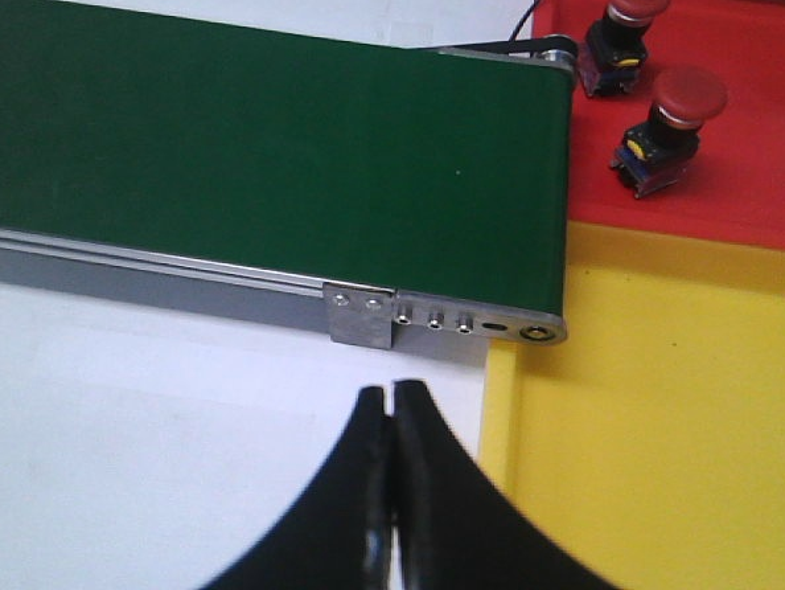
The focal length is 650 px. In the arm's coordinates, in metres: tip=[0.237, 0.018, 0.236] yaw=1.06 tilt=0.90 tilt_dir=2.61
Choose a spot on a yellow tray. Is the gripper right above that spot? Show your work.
Yellow tray: at (657, 431)
Spot straight below the gripper: (393, 573)
Error right in the picture ≈ 0.137 m
Error up in the picture ≈ 0.063 m
Picture right, in the arm's axes = (cos(yaw), sin(yaw)) = (cos(1.06), sin(1.06)) = (0.489, 0.872)
Picture up, in the arm's axes = (-sin(yaw), cos(yaw)) = (-0.872, 0.489)
Move = error right · picture right + error up · picture up = 0.137 · (0.489, 0.872) + 0.063 · (-0.872, 0.489) = (0.012, 0.150) m
Target = tip + move = (0.237, 0.018) + (0.012, 0.150) = (0.249, 0.168) m
Distance to move = √(0.012² + 0.150²) = 0.150 m
Lined up (within 0.02 m)? 0.150 ≥ 0.02, so no
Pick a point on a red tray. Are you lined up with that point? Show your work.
Red tray: at (763, 180)
Spot straight below the gripper: (393, 573)
Error right in the picture ≈ 0.237 m
Error up in the picture ≈ 0.219 m
Picture right, in the arm's axes = (cos(yaw), sin(yaw)) = (cos(1.06), sin(1.06)) = (0.489, 0.872)
Picture up, in the arm's axes = (-sin(yaw), cos(yaw)) = (-0.872, 0.489)
Move = error right · picture right + error up · picture up = 0.237 · (0.489, 0.872) + 0.219 · (-0.872, 0.489) = (-0.075, 0.314) m
Target = tip + move = (0.237, 0.018) + (-0.075, 0.314) = (0.162, 0.332) m
Distance to move = √((-0.075)² + 0.314²) = 0.323 m
Lined up (within 0.02 m)? 0.323 ≥ 0.02, so no
